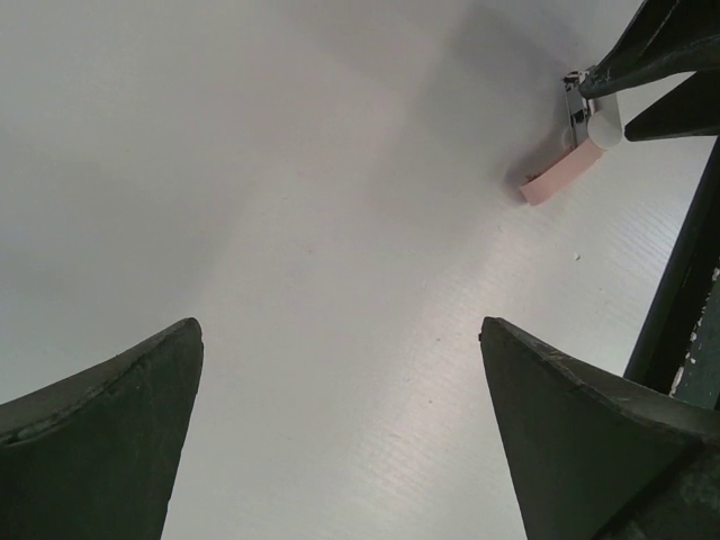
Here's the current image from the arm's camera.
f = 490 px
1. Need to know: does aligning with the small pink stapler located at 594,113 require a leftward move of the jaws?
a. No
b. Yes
a
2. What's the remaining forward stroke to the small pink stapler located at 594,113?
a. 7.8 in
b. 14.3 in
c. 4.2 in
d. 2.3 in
a
